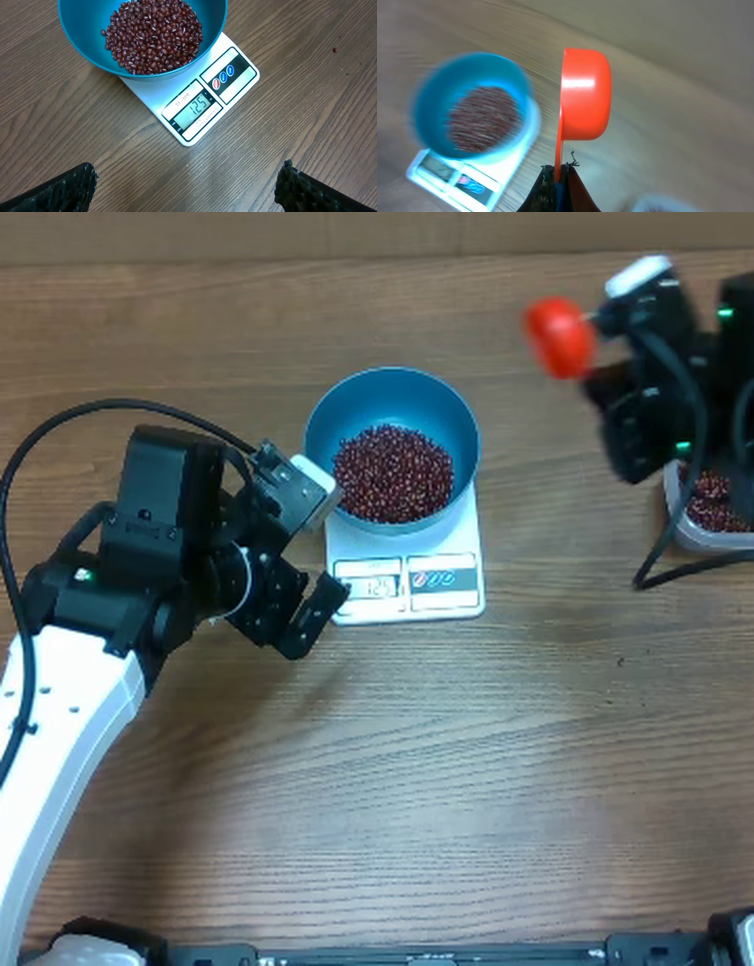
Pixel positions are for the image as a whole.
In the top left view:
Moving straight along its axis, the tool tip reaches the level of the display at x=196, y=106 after 16.3 cm.
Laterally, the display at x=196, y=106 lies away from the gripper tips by 0.9 cm right.
